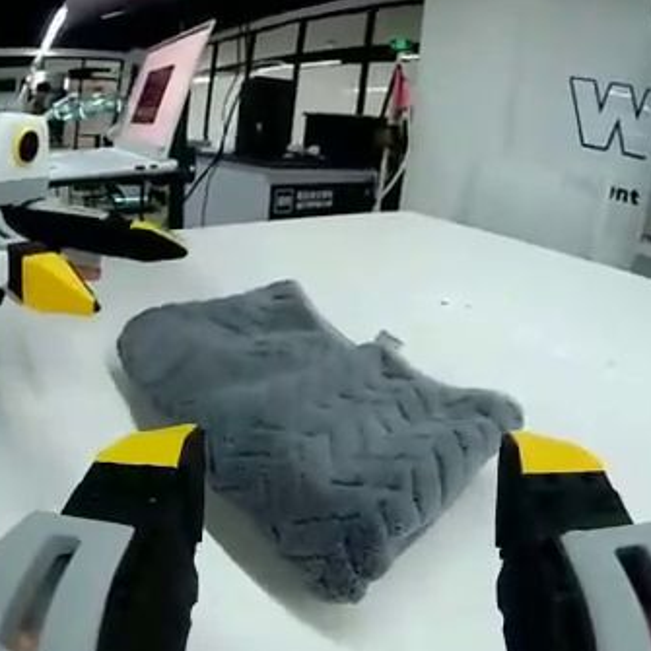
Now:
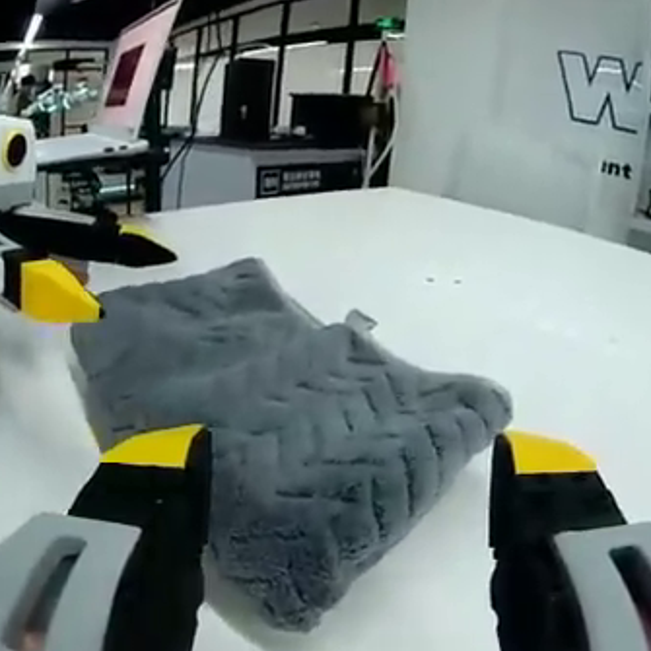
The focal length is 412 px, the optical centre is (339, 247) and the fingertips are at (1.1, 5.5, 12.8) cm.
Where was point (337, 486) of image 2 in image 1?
[383, 477]
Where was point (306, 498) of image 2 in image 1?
[357, 486]
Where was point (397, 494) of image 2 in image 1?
[432, 483]
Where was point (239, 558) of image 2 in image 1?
[300, 538]
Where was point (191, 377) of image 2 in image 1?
[241, 387]
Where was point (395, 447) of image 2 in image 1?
[428, 446]
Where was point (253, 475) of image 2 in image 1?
[309, 468]
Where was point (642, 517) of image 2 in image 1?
[647, 518]
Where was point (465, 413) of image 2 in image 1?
[485, 421]
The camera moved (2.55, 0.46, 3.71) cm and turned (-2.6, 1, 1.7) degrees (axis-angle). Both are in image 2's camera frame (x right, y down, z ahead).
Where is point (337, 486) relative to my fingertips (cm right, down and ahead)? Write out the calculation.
In image 1: (383, 477)
Lens distortion: too large to triangulate
Depth by eye: about 17.8 cm
Right of the camera: about -0.1 cm
Down from the camera: about 11.8 cm
From the fingertips = (right, down, depth) - fingertips = (-0.1, 11.8, 17.8) - (1.1, 5.5, 12.8) = (-1.2, 6.3, 5.0) cm
Between the fingers? no
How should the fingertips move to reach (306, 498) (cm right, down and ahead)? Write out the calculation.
In image 1: (357, 486)
Lens distortion: too large to triangulate
Depth by eye: about 16.9 cm
Right of the camera: about -1.6 cm
Down from the camera: about 11.9 cm
From the fingertips = (right, down, depth) - fingertips = (-1.6, 11.9, 16.9) - (1.1, 5.5, 12.8) = (-2.7, 6.4, 4.1) cm
Between the fingers? no
